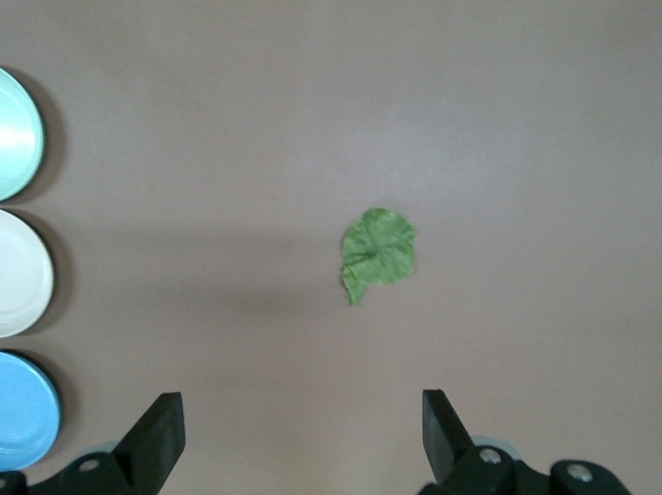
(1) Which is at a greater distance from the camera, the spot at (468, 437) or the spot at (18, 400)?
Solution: spot at (18, 400)
